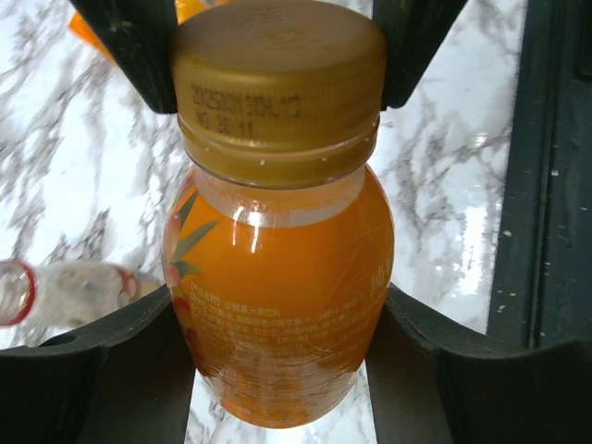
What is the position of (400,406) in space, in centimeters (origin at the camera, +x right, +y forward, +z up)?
(2.4, 8.6, -4.3)

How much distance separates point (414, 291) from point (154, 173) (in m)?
0.287

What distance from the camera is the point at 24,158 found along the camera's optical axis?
0.424 m

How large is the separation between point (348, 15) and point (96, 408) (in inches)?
3.35

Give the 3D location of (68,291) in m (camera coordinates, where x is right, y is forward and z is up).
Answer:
(-0.154, 0.240, -0.044)

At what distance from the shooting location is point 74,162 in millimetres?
409

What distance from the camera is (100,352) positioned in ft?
0.220

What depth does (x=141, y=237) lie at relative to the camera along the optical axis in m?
0.365

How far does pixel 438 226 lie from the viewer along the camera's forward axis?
12.40 inches

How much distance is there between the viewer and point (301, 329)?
0.078 meters

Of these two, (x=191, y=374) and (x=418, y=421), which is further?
(x=191, y=374)

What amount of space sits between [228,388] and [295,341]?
0.036 m

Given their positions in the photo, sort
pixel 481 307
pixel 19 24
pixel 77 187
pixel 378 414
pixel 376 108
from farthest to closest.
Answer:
pixel 19 24 > pixel 77 187 > pixel 481 307 > pixel 378 414 > pixel 376 108

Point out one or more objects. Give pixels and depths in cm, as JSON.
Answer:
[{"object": "orange bottle", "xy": [277, 305], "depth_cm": 7.3}]

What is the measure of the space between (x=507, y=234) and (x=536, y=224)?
26mm

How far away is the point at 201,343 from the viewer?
91 millimetres

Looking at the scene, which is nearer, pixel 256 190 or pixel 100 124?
pixel 256 190

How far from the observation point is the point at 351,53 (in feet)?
0.180
